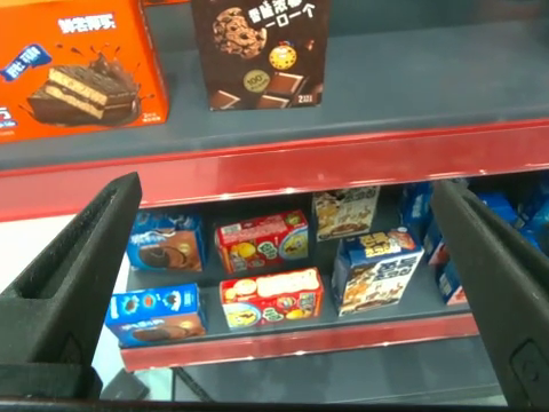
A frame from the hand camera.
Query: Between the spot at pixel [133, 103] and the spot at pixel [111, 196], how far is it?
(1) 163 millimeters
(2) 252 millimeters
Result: 1
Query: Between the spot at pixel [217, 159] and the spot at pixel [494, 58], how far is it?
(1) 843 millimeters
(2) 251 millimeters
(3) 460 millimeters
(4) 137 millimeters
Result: 2
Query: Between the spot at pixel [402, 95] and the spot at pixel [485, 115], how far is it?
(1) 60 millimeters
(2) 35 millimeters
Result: 1
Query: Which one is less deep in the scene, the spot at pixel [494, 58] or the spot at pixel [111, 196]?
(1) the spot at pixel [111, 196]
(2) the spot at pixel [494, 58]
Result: 1
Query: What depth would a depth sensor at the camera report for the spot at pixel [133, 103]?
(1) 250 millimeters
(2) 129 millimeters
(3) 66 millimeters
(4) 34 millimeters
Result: 1
